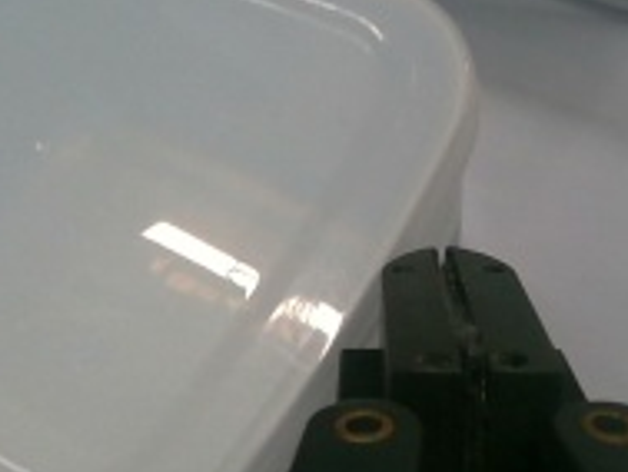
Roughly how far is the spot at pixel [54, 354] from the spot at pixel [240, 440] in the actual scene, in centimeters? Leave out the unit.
5.4
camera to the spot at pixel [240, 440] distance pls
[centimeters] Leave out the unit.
15.1
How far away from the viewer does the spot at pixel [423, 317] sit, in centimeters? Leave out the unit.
8.8
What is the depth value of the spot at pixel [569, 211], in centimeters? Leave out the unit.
17.1
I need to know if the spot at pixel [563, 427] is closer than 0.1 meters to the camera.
yep
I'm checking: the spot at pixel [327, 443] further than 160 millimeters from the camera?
nope
